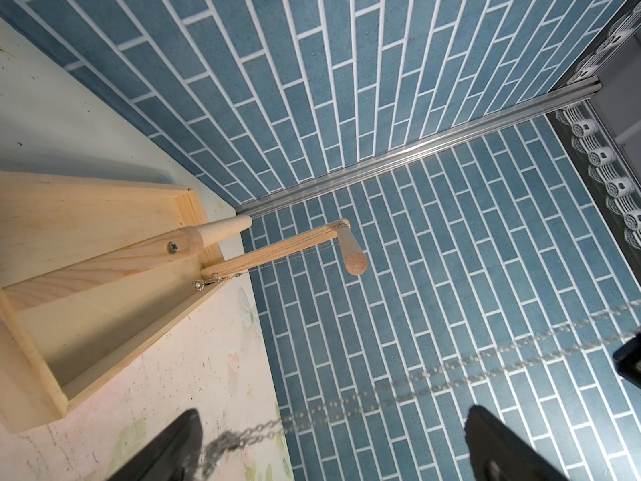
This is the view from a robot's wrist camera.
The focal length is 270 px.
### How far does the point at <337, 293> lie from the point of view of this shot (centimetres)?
66.1cm

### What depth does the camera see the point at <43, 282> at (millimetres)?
164mm

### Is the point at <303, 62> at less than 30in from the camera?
yes

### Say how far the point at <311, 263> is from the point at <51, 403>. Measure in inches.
21.3in

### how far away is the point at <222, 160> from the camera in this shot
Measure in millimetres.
559mm

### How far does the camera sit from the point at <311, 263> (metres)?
0.688m

